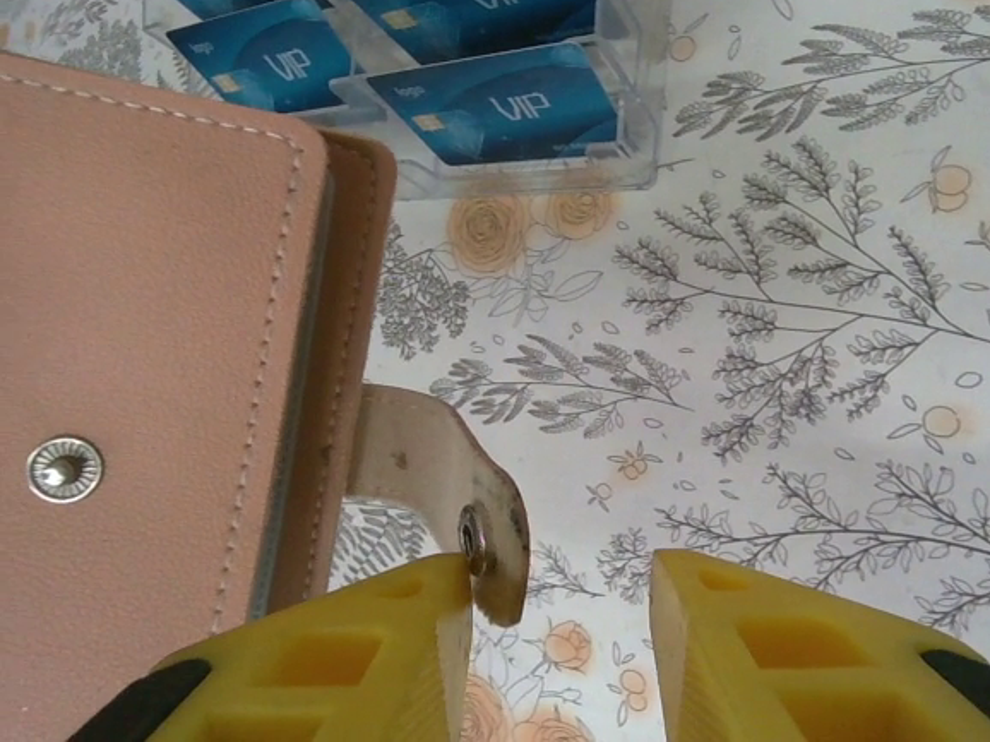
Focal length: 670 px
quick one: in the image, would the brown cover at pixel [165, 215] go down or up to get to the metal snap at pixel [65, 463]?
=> Down
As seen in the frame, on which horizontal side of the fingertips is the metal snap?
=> Left
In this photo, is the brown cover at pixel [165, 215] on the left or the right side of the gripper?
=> Left
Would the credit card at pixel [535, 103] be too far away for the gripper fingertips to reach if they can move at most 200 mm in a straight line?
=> No
